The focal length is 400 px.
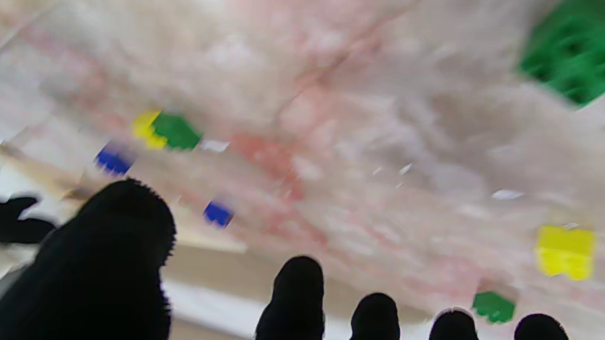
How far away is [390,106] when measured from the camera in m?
0.231

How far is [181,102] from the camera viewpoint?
0.345 m

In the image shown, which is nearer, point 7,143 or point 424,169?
point 424,169

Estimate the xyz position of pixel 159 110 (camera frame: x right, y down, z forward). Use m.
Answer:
(-0.127, -0.053, 0.376)

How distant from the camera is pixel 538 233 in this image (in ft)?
0.860

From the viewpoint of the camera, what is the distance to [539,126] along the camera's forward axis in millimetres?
190

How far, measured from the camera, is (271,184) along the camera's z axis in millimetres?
413

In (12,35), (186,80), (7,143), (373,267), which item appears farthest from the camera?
(7,143)

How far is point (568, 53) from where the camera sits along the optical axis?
0.438ft

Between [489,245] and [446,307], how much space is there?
217 millimetres

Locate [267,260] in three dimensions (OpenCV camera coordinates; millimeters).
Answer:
(-59, 158, 688)

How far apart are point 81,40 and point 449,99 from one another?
285 millimetres

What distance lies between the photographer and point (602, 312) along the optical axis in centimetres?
31.1

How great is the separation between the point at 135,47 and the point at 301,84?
0.436 ft

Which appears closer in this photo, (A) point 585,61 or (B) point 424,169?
(A) point 585,61

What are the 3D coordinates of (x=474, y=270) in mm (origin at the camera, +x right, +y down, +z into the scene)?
(170, 98, 366)

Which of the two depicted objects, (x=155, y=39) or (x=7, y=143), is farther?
(x=7, y=143)

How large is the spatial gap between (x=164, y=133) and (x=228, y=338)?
39.9 cm

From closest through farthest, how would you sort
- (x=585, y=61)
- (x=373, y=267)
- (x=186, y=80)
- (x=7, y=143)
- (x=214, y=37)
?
1. (x=585, y=61)
2. (x=214, y=37)
3. (x=186, y=80)
4. (x=373, y=267)
5. (x=7, y=143)

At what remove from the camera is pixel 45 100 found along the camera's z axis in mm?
494

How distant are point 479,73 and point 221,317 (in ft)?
1.957

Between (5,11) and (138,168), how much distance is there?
0.241 meters

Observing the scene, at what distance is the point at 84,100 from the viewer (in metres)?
0.436
